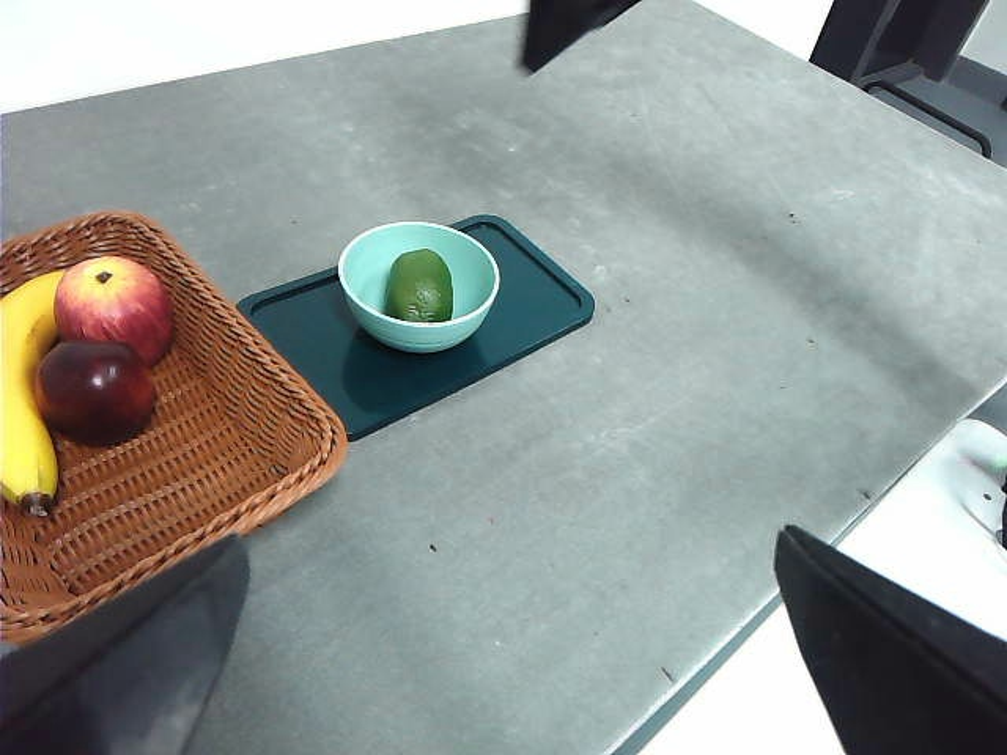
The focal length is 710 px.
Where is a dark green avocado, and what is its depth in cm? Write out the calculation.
Location: (417, 285)
Endpoints: (387, 285), (452, 285)
Size in pixels = 452 - 387 = 65 px
Physical size ≈ 4.9 cm
Distance = focal length · physical size / size in pixels = 710 · 4.9 / 65 = 53.5 cm
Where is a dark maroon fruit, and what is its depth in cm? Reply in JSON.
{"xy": [95, 392], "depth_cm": 42.0}
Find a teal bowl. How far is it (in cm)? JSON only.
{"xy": [359, 260], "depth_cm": 54.6}
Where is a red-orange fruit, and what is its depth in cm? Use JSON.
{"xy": [114, 304], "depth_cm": 45.3}
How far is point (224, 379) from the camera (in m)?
0.481
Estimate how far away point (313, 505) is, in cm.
46.0
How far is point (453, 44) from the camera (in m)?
0.927
